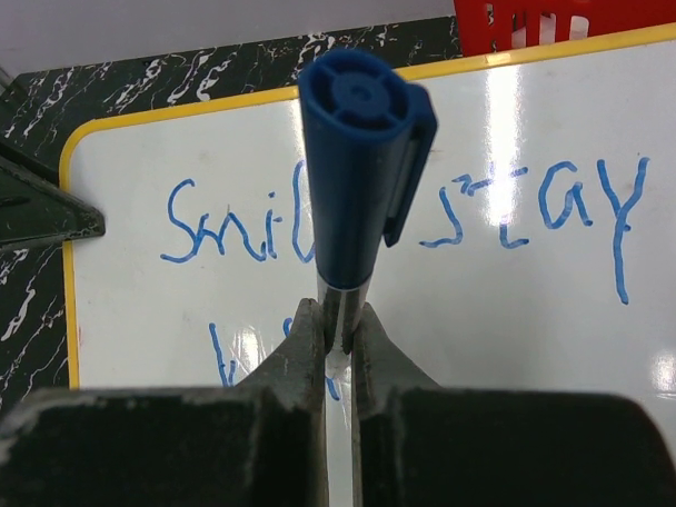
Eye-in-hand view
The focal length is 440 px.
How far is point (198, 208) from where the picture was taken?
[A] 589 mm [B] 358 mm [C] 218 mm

[C]

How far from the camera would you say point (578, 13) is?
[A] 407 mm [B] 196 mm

[B]

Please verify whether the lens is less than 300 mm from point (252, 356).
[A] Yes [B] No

[A]

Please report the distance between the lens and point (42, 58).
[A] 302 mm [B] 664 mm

[B]

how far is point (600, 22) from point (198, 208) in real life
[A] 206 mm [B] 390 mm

[A]

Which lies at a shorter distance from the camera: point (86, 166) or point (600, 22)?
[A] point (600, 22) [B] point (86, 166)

[A]

